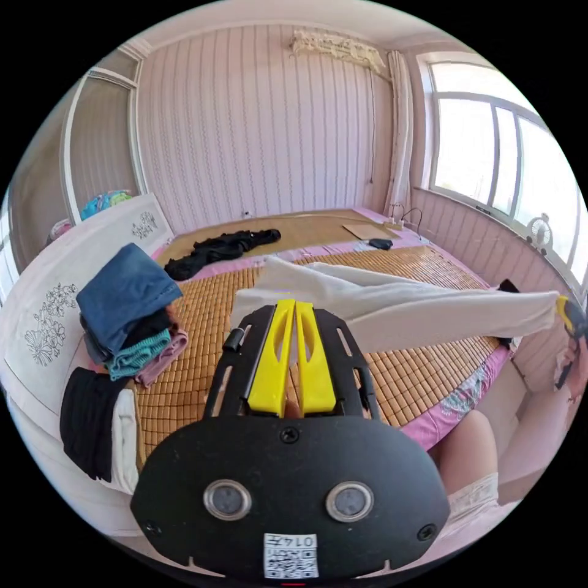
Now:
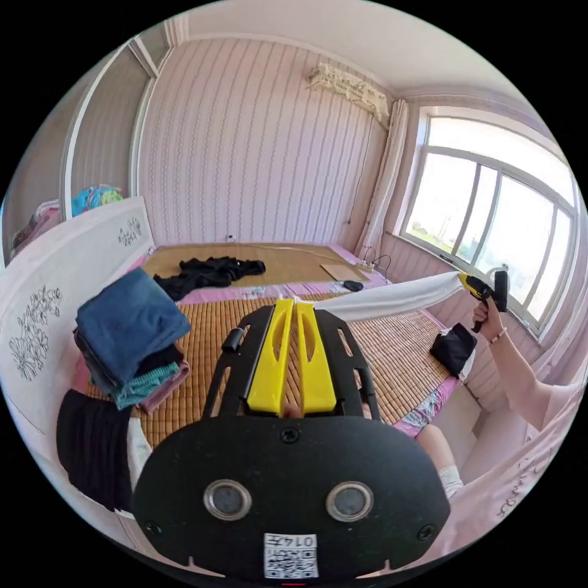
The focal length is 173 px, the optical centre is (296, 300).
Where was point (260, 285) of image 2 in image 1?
[274, 251]
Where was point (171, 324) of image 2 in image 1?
[156, 290]
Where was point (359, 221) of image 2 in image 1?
[383, 179]
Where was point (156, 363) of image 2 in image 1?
[146, 332]
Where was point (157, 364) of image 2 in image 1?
[146, 333]
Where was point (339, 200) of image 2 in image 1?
[356, 160]
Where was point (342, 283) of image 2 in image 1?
[368, 242]
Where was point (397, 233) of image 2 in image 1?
[426, 187]
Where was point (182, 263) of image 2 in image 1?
[196, 243]
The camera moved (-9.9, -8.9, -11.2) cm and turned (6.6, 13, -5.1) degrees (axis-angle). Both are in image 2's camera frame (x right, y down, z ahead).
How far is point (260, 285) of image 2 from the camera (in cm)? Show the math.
In image 1: (274, 251)
Lens distortion: small
Without the rotation = (274, 251) rotated by (-6.6, -13, 5.1) degrees = (237, 266)
Parallax in x = 237 - 260 = -23 px
Pixels from centre = 237 - 296 = -59 px
Depth = (focal length * move right - pixels from centre * move ahead) / parallax = (173 * (-9.9) - (-59) * (-11.2)) / (-23) = (-1712.7 - 660.8) / (-23) = -2373.5 / (-23) = 103.2 cm
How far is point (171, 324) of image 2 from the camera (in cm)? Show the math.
In image 1: (156, 290)
Lens distortion: too large to triangulate
Estimated depth ≈ 39.3 cm
